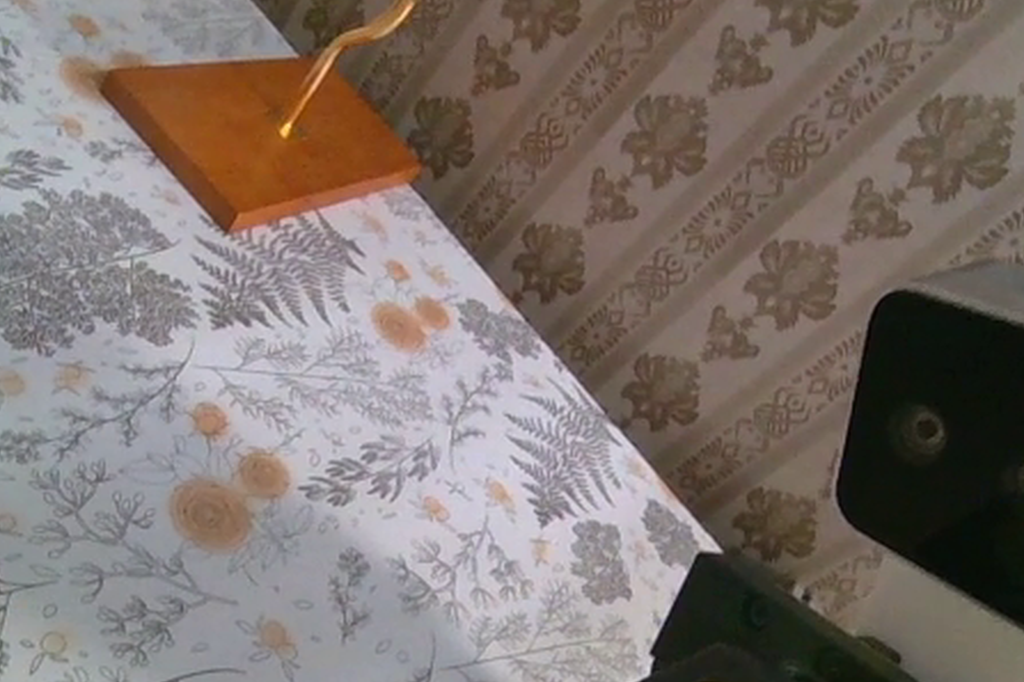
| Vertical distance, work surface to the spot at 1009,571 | 12.1 inches |
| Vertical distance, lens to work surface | 13.6 inches |
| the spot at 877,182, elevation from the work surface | 9.5 inches |
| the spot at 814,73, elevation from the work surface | 10.1 inches |
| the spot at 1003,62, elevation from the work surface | 13.3 inches |
